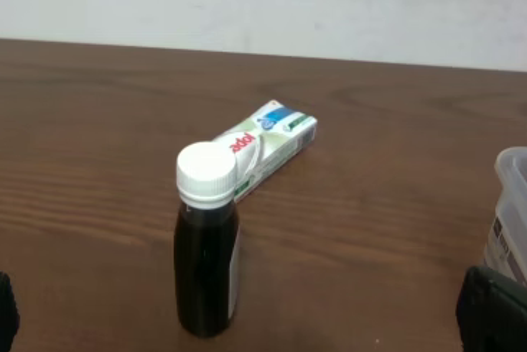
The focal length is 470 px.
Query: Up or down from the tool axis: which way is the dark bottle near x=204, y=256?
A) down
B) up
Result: A) down
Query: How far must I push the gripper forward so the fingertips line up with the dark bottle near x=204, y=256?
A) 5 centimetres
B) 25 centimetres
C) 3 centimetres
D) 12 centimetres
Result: D) 12 centimetres
